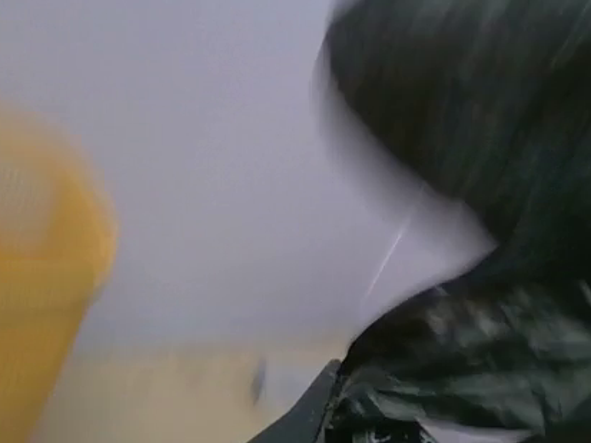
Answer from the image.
**For the log: distance between the surface at 76,155 and the surface at 2,285?**
34.2 cm.

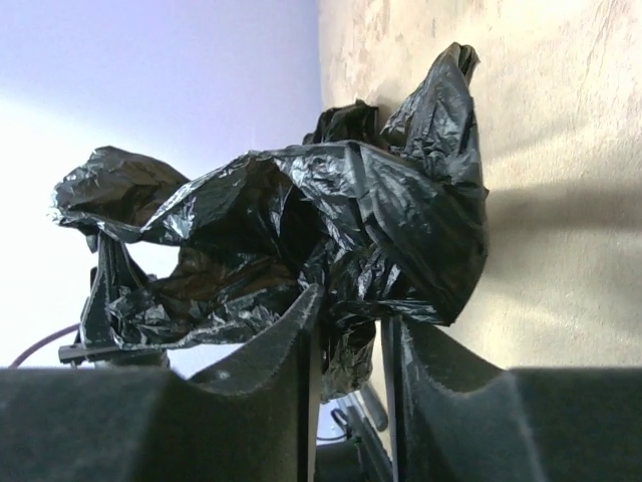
**For the log: distance between the surface at 55,265 and the surface at 241,135?**
36.3 cm.

